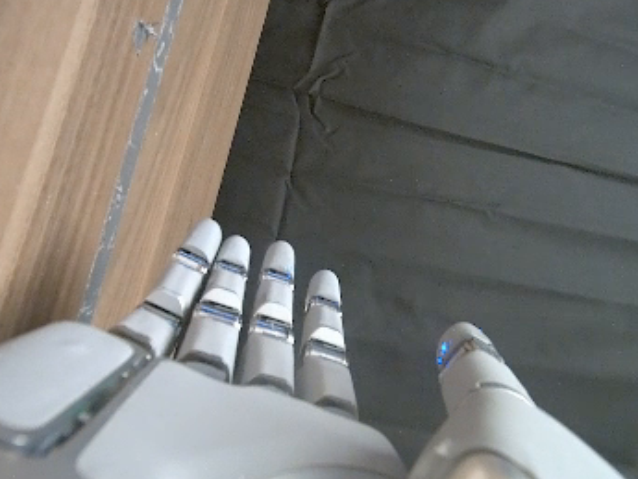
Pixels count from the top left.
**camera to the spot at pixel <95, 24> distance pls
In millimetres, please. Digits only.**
193

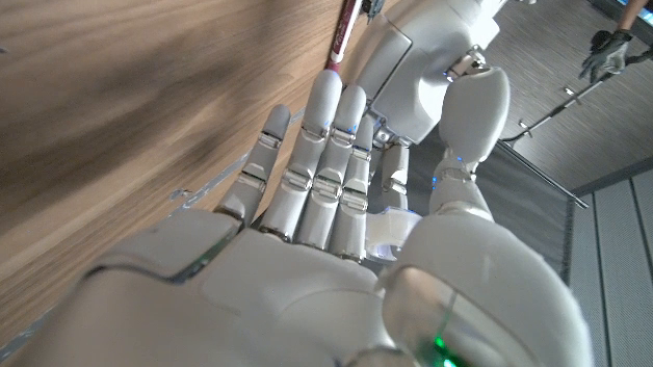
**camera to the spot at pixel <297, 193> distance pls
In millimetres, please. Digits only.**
106

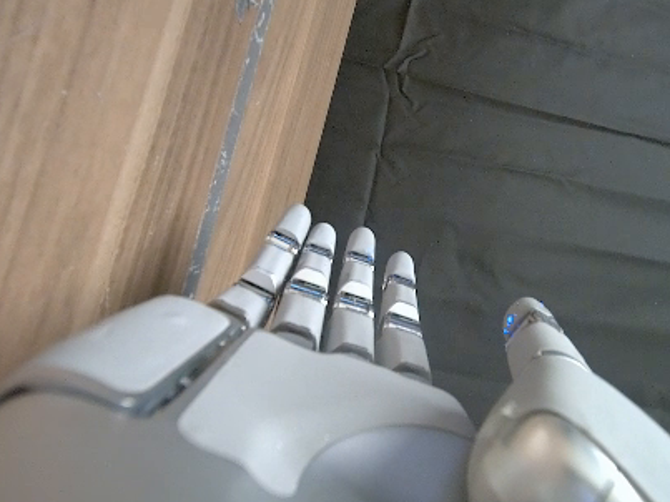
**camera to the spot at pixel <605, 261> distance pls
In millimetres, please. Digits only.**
502

